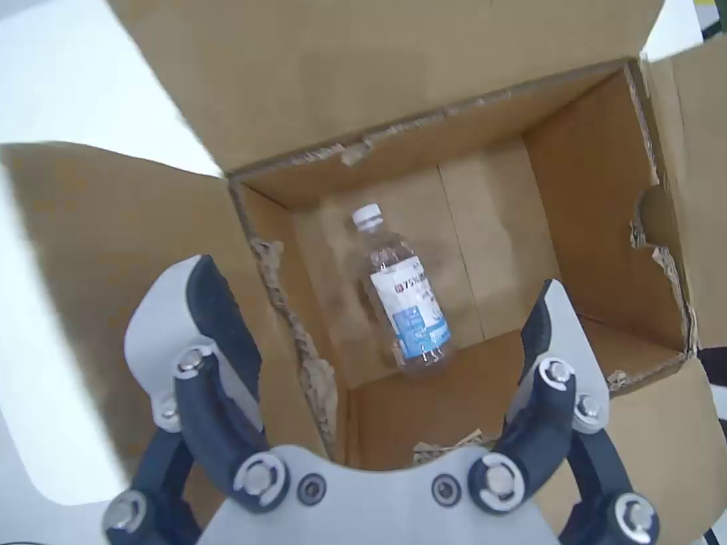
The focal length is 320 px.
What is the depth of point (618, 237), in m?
0.278
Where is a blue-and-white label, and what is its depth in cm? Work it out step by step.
Pixel: (403, 289)
Opposite edges: (393, 266), (430, 351)
Apparent span = sqrt((430 - 393)**2 + (351 - 266)**2) = 93 px
Actual span ~ 9.1 cm
Distance = focal length * actual span / apparent span = 320 * 9.1 / 93 = 31.3 cm
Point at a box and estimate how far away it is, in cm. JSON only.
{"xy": [448, 71], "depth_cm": 18.9}
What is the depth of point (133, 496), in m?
0.068
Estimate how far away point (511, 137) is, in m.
0.372
